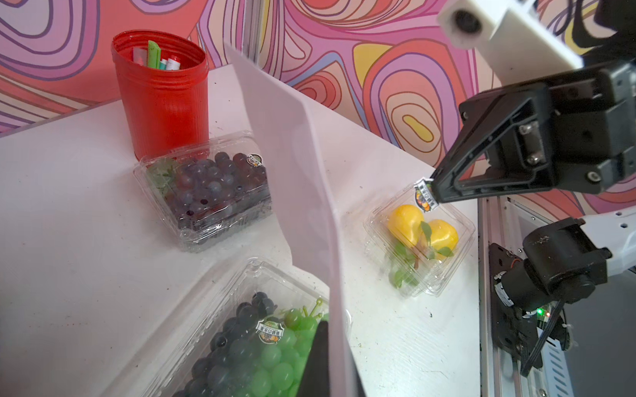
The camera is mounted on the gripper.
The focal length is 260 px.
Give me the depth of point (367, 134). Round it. approx. 65 cm
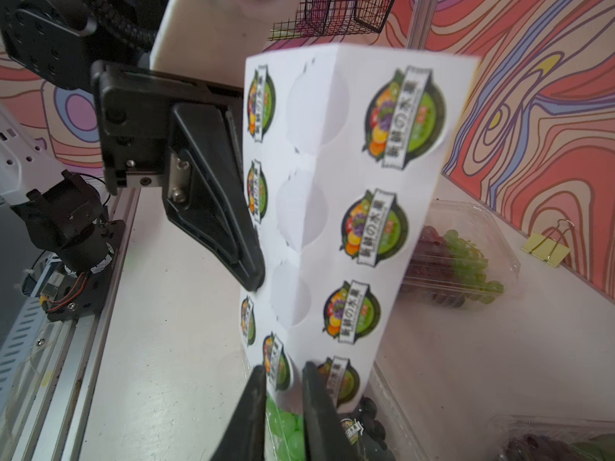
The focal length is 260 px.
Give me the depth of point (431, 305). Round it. approx. 39 cm
